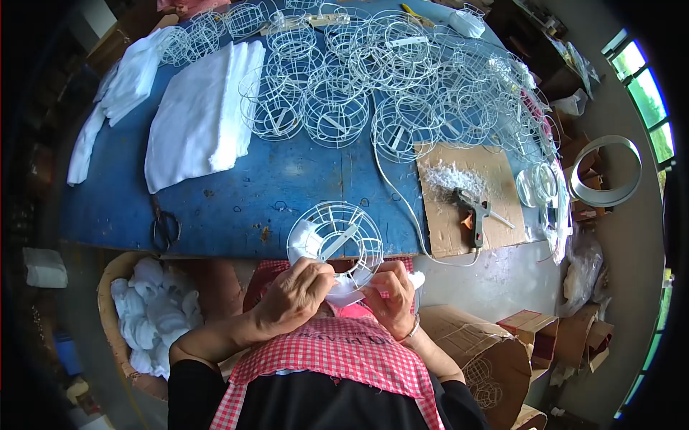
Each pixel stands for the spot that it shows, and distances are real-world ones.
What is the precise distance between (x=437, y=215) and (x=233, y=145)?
0.470 meters

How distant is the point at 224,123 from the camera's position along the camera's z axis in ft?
1.275

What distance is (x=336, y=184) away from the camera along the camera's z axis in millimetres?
453

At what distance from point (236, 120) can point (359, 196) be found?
32.6 centimetres

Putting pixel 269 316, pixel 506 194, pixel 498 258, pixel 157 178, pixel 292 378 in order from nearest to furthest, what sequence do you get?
1. pixel 292 378
2. pixel 269 316
3. pixel 157 178
4. pixel 506 194
5. pixel 498 258

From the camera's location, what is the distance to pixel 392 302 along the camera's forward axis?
0.869 ft

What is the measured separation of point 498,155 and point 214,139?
707 millimetres

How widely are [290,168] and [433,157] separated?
323mm

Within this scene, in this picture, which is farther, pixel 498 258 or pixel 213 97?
pixel 498 258

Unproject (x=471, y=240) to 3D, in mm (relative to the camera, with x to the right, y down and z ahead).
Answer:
(287, 48, 431)

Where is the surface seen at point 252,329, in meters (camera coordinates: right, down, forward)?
(-0.115, 0.142, 0.241)

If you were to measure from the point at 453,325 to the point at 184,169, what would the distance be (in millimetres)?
953

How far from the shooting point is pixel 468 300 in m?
1.066

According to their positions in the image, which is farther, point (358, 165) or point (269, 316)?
point (358, 165)

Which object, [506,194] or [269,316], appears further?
[506,194]

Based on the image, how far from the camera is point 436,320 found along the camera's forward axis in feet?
2.492

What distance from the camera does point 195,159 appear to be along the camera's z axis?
378mm

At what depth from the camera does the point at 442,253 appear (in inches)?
16.78

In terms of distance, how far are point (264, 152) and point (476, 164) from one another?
0.515 meters

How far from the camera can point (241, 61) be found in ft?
1.404

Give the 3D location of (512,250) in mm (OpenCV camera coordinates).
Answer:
(1112, 206, 1114)

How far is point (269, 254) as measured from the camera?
1.405 ft

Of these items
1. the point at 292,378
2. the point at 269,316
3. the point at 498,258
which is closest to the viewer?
the point at 292,378
